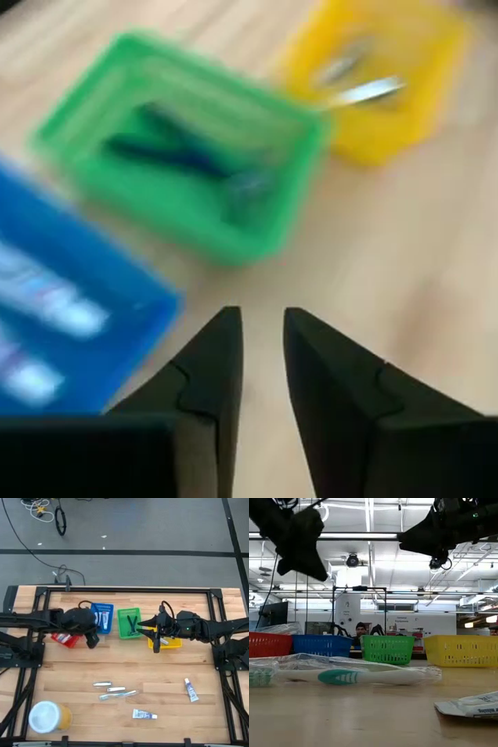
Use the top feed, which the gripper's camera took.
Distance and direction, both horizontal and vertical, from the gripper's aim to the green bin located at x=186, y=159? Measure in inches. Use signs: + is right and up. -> -1.5, 0.4
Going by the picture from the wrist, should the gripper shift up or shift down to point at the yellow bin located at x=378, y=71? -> up
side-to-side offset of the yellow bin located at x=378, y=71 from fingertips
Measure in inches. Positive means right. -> 5.0
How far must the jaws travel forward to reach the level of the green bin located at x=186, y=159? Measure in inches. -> 8.7
